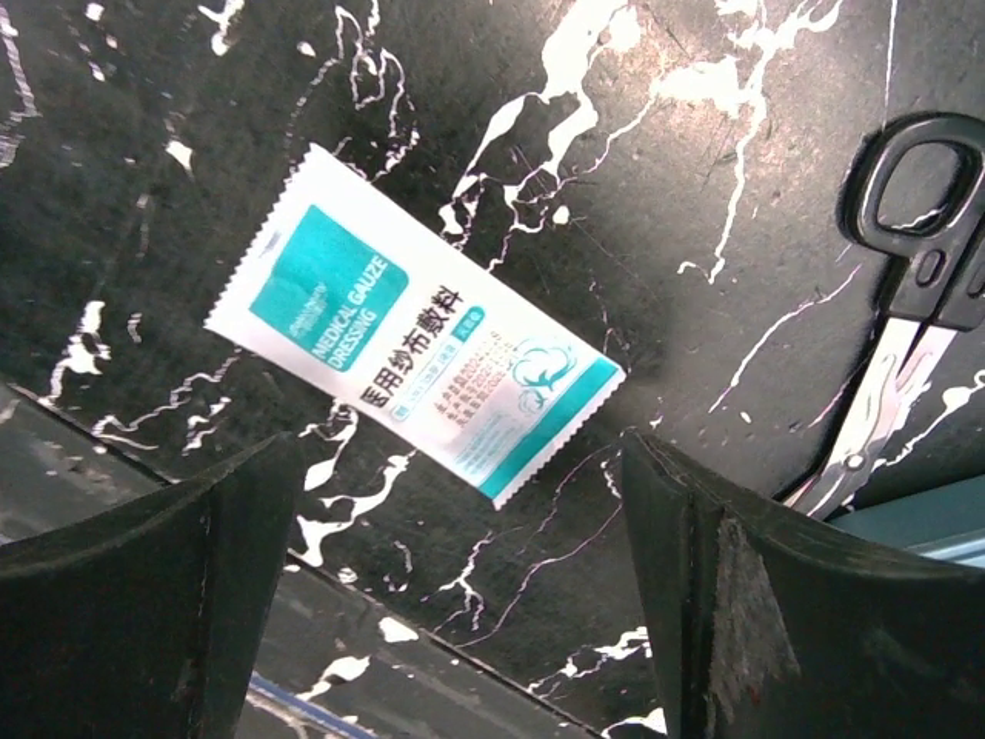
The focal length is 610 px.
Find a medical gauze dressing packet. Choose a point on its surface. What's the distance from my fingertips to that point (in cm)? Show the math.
Where the fingertips would meet: at (460, 443), depth ≈ 14.9 cm
Medical gauze dressing packet: at (347, 293), depth ≈ 16.3 cm
Forward = object depth − fingertip depth = 16.3 − 14.9 = 1.4 cm
Right of the fingertips ≈ -3.1 cm
Down from the fingertips ≈ -3.9 cm
Distance = √(forward² + right² + down²) = √(1.4² + (-3.1)² + (-3.9)²) = 5.2 cm
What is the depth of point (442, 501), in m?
0.194
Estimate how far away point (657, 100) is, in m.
0.141
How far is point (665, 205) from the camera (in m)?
0.151
